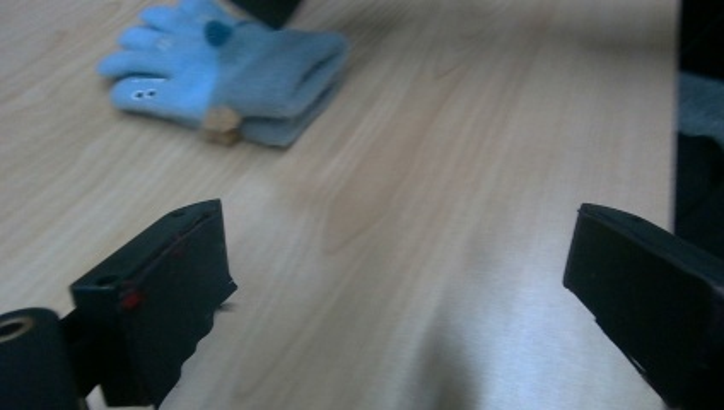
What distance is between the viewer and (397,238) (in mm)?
156

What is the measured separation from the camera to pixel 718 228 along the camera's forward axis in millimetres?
187

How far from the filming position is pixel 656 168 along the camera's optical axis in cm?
18.3

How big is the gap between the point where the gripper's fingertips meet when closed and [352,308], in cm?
4.2

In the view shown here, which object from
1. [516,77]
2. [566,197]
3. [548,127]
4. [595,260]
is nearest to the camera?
[595,260]

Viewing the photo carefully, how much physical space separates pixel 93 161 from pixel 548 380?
21.3 cm

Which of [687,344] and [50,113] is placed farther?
[50,113]

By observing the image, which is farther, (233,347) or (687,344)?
(233,347)

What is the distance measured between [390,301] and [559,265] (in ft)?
0.24

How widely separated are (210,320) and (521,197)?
14.1cm

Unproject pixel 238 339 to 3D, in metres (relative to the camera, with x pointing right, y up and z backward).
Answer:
(-0.044, -0.047, -0.131)

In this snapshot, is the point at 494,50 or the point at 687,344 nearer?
the point at 687,344

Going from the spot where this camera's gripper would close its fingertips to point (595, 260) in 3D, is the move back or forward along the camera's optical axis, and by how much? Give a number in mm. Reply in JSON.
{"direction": "back", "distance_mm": 31}

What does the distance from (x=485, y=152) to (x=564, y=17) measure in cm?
15.2

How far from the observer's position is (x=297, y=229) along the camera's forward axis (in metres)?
0.16

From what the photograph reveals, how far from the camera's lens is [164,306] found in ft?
0.22

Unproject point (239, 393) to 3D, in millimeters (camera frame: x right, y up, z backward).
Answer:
(-40, -62, -121)

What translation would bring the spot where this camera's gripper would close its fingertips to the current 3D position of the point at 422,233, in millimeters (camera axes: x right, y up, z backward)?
(16, -4, -44)

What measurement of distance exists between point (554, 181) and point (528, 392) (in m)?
0.10

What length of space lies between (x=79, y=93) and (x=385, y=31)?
7.15 inches

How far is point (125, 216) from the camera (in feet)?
0.52

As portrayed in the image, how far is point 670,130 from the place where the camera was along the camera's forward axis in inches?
7.81

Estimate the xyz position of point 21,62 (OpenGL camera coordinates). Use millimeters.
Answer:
(-197, 83, -213)

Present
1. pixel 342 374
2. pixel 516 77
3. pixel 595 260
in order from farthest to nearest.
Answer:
pixel 516 77, pixel 342 374, pixel 595 260

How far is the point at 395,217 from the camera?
161 mm

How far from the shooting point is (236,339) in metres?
0.13

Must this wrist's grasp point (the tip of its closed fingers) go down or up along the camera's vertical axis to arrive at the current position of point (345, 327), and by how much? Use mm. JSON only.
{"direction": "down", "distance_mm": 37}
